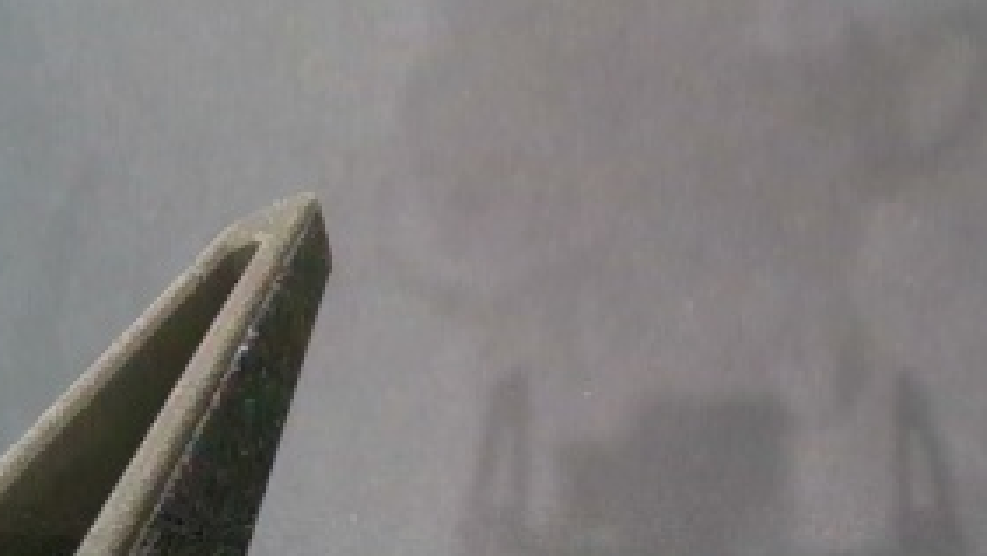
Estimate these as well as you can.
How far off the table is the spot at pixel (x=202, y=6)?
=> 0.000 metres
